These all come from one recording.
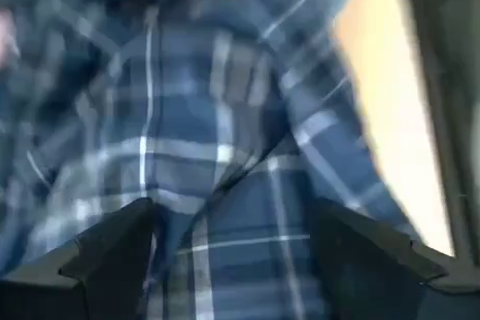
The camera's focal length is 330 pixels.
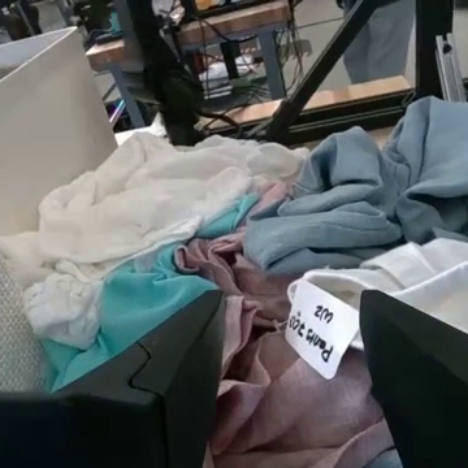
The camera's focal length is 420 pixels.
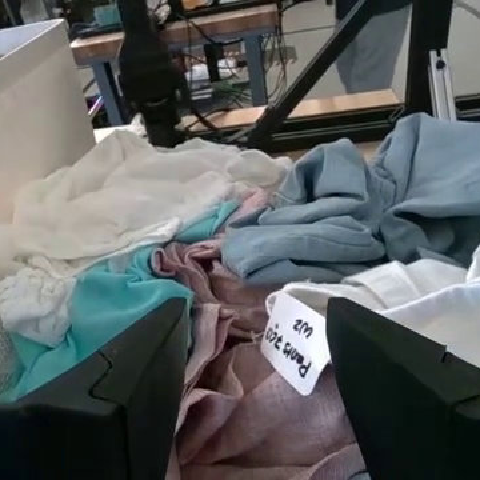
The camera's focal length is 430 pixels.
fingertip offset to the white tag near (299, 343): 2 cm right, 6 cm down and 8 cm forward
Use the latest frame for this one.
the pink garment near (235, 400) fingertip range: 11 cm
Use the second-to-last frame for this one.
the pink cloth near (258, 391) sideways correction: 1 cm left
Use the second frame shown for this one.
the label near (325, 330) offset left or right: 2 cm right
